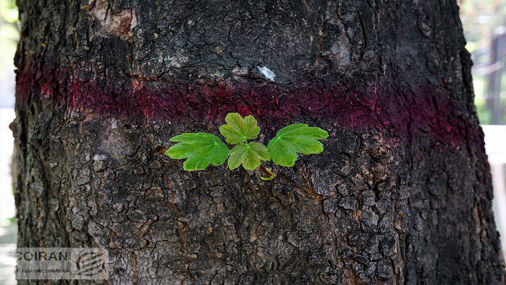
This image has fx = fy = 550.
(1) how far is the green leaf @ (198, 150) from the green sprout @ (245, 149) in real life
Give it in millimeters. Tell me briefly.
Solution: Close to 43 mm.
(2) The green sprout @ (245, 149) — depth? Give it in millimeters. Tell me briefly.
Solution: It's roughly 508 mm from the lens.
(3) How far is the green leaf @ (198, 150) from where the picture was taken? Give it in millimeters. Tell me briefly.
Solution: 508 mm, roughly.
(4) From this vantage point, how far off is the spot at (283, 38)? Give it in millimeters. Tell me briefly.
Solution: Close to 574 mm.
(5) the depth at the spot at (104, 106)? Give it in millimeters. Tell me briefly.
Solution: Somewhere near 591 mm.
(6) Range to the spot at (183, 18)? Give it in millimeters. Tell me briefly.
Solution: Roughly 575 mm from the viewpoint.
(7) Estimate the camera's range to the spot at (360, 70). Give it in millimeters. Tell me briefly.
Solution: That's 579 mm.
(8) What is the direct line distance between the spot at (360, 70) and the spot at (283, 38)? Give it in millimeters. Tell me briefly.
Solution: I'd say 89 mm.
